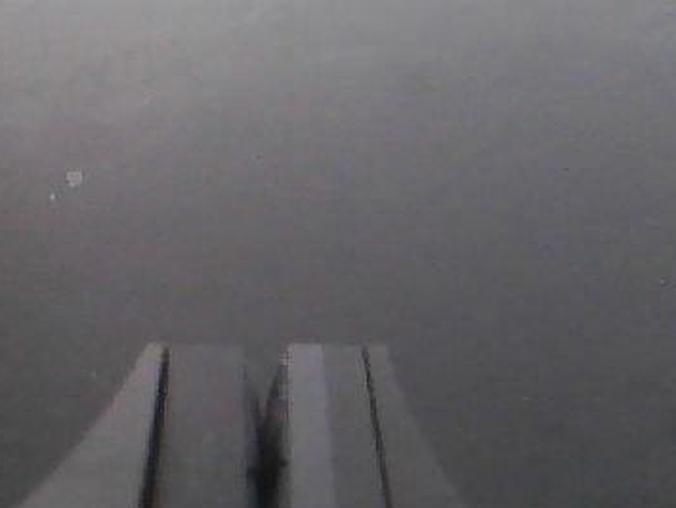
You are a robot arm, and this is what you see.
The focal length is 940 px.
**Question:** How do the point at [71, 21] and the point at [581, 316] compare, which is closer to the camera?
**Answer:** The point at [71, 21] and the point at [581, 316] differ in depth, and the closer of them is the point at [581, 316].

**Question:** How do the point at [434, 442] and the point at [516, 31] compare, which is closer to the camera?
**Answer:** The point at [434, 442] and the point at [516, 31] differ in depth, and the closer of them is the point at [434, 442].

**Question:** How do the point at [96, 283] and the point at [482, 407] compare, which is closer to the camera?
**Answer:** The point at [96, 283] and the point at [482, 407] differ in depth, and the closer of them is the point at [482, 407].

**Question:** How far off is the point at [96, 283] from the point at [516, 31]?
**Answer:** From the point at [516, 31] to the point at [96, 283] it is 288 millimeters.

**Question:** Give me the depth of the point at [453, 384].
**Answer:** Measured from the camera, the point at [453, 384] is 317 millimeters away.

